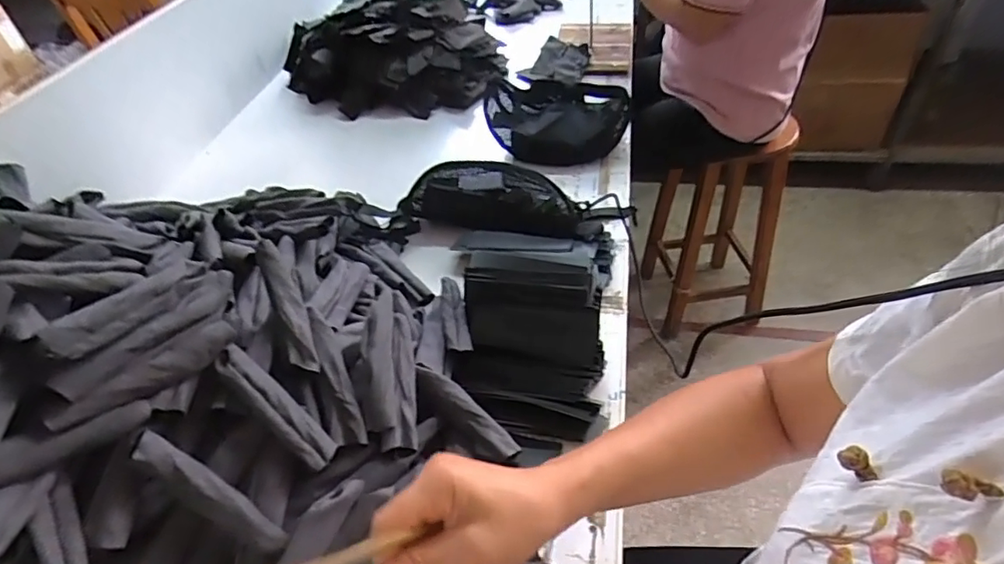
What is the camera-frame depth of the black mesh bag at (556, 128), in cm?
103.9
